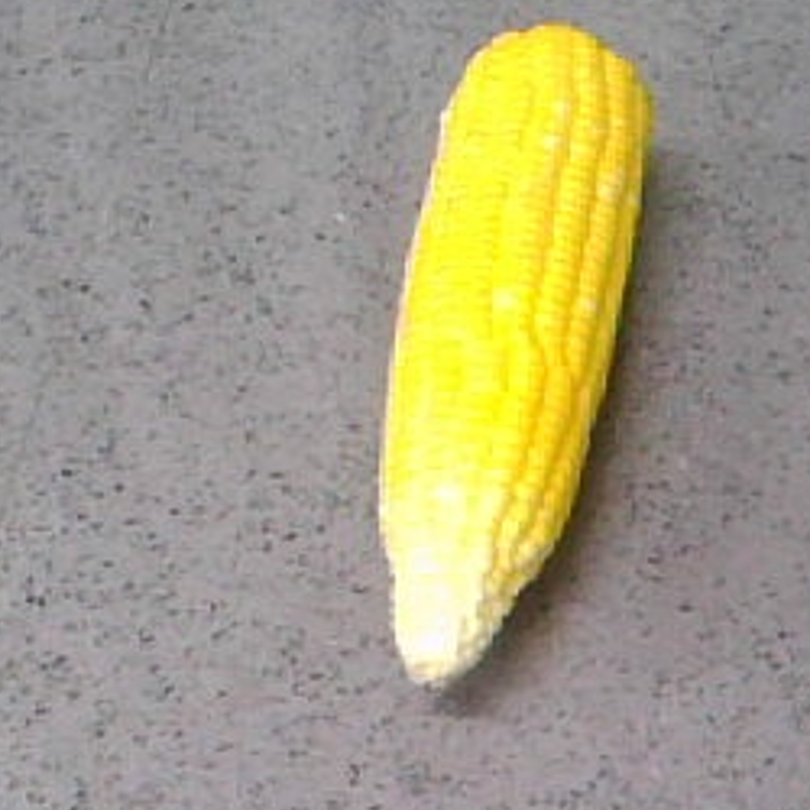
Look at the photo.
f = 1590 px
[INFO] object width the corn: 4.5 cm
